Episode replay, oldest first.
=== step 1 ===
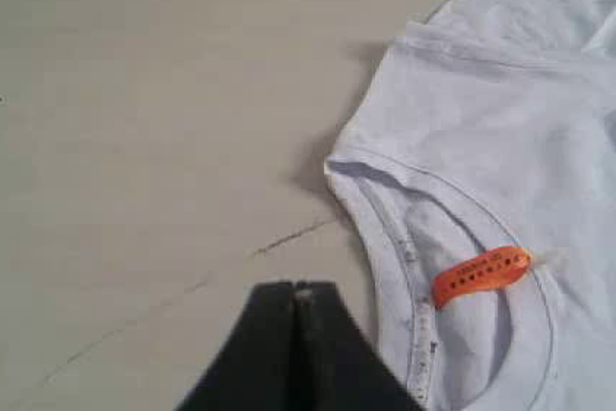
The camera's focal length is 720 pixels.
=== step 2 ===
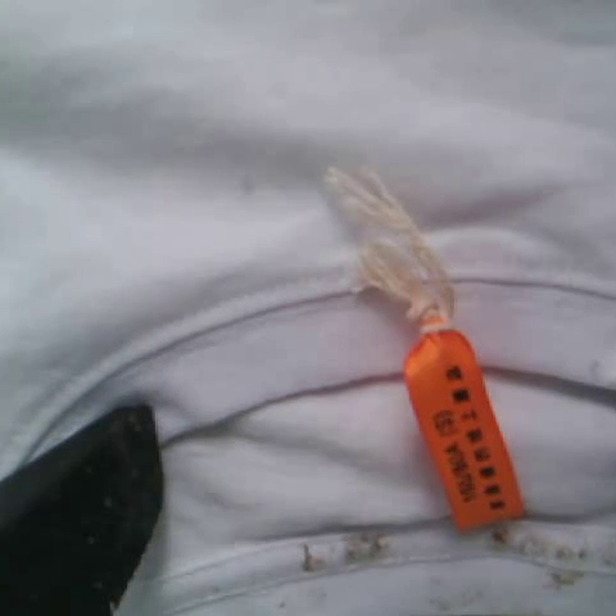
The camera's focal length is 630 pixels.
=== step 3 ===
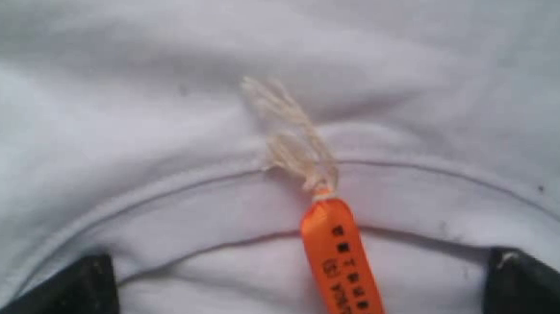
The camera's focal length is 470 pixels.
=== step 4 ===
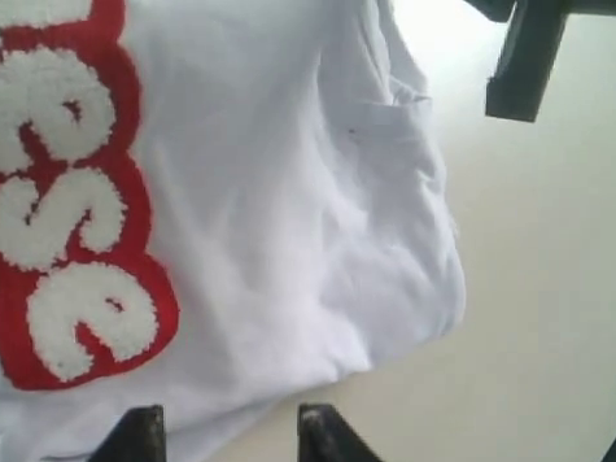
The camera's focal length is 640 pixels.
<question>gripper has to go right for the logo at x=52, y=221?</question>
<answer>no</answer>
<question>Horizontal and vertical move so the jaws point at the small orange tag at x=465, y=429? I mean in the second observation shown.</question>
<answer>About 1.1 centimetres right and 0.7 centimetres up.</answer>
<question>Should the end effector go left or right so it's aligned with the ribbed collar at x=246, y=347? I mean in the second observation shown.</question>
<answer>That's left.</answer>
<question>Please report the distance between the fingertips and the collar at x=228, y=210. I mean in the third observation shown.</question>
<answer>The collar at x=228, y=210 is 2.6 centimetres away.</answer>
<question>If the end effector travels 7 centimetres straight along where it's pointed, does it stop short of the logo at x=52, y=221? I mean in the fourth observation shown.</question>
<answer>yes</answer>
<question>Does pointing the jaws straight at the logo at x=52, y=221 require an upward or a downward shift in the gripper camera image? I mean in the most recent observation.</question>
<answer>Shift up, then it points at the logo at x=52, y=221.</answer>
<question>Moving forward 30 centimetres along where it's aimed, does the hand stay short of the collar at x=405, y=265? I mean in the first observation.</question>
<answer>no</answer>
